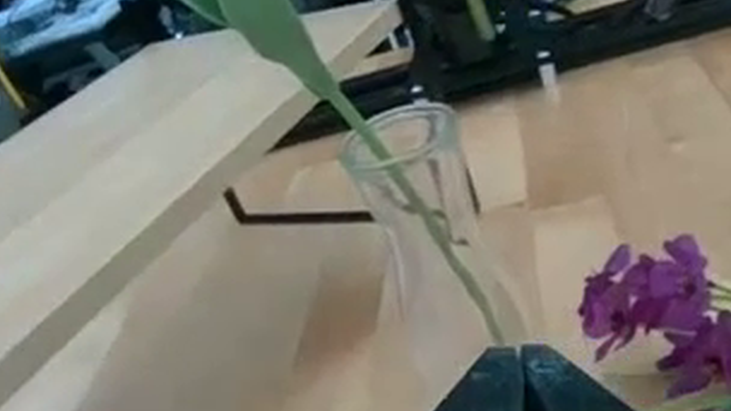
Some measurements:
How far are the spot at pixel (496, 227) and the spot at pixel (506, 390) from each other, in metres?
0.402m.
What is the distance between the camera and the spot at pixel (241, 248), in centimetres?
58.7cm.
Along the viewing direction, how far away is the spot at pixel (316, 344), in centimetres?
44.8cm.
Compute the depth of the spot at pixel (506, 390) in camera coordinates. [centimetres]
9.0cm.
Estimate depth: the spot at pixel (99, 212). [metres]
0.318m.
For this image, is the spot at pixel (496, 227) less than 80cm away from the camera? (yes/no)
Yes.
